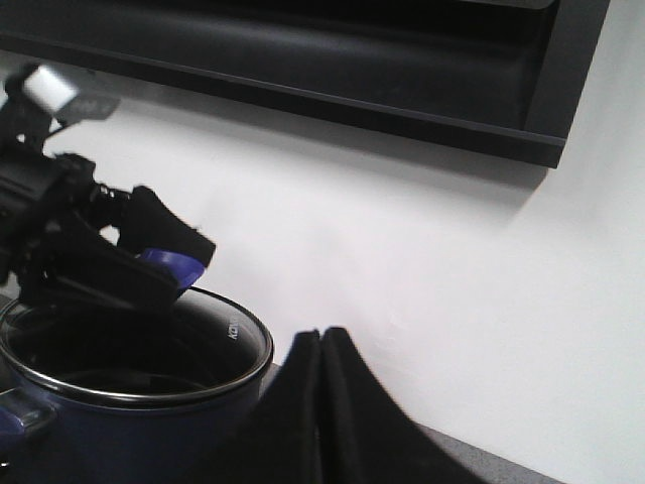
Operator: What distance separates the spot at pixel (x=361, y=241) from the camera? Report lengths in cm.
Robot: 55.3
Operator: Depth reading at the spot at pixel (x=66, y=456)? Report lengths in cm.
Robot: 26.6
Operator: How far is it from the spot at pixel (x=354, y=105) over to the spot at pixel (x=128, y=174)? Report lengths in cm.
Robot: 34.7
Operator: Which one is closer to the lens, the spot at pixel (x=128, y=174) or the spot at pixel (x=117, y=317), in this image?
Robot: spot at pixel (x=117, y=317)
Operator: Farther one, the spot at pixel (x=111, y=270) or the spot at pixel (x=354, y=105)?
Robot: spot at pixel (x=354, y=105)
Operator: From where this photo was taken, how far away is the spot at pixel (x=398, y=272)? Report lengths in cm.
Robot: 54.3
